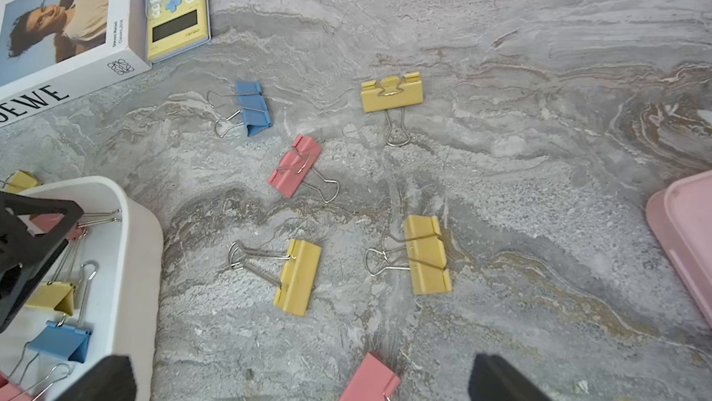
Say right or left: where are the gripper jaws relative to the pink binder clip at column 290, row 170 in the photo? right
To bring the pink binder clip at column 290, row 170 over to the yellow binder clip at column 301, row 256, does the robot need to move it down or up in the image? down
